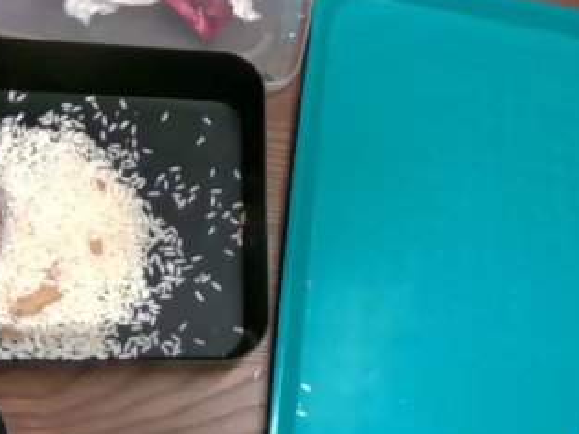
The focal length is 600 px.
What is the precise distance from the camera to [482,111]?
427 mm

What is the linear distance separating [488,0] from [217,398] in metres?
0.346

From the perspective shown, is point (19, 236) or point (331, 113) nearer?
point (19, 236)

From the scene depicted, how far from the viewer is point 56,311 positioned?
0.328 metres

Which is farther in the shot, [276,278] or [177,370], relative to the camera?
[276,278]

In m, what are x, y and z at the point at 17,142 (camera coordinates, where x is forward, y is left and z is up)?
(0.362, 0.164, 0.045)

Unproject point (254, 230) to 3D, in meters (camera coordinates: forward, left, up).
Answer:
(0.358, 0.021, -0.008)

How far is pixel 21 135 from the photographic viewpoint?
36.5 cm

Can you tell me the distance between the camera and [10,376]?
1.041 ft

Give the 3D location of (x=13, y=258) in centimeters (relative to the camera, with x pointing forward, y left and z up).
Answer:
(33.3, 15.4, -2.3)

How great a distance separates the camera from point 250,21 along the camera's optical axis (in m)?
0.387

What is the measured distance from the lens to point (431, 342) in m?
0.357

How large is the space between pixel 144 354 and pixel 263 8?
21.5 cm

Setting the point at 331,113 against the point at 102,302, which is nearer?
the point at 102,302

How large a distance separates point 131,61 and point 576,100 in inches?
12.61

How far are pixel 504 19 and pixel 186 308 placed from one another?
0.325 meters

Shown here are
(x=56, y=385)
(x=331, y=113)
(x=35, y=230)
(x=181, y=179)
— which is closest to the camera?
(x=56, y=385)

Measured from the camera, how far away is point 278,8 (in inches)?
13.99

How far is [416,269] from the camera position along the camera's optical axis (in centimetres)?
37.4

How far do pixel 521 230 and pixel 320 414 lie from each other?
182mm

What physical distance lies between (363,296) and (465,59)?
0.202 m

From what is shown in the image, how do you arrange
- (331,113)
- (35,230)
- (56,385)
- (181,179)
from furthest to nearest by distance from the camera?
1. (331,113)
2. (181,179)
3. (35,230)
4. (56,385)

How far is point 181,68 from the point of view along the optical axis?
36.8 centimetres
